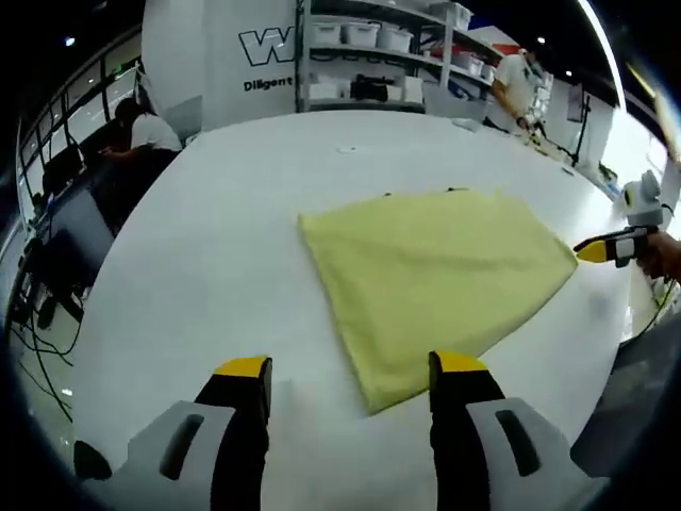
### Give the depth of point (303,430) relative to the camera. Measure in centimetres. No need to be exact. Format: JSON
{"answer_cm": 10}

### Point (315,393) is how far from the camera in centimetres? No need to be exact. Format: JSON
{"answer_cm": 11}

### From point (315,393), how far is point (379,129) in centimetres? No need to be exact. Format: JSON
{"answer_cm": 47}

### Estimate how far from the lens point (181,179) is. Measure in centimetres. No need to be exact. Format: JSON
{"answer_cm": 26}

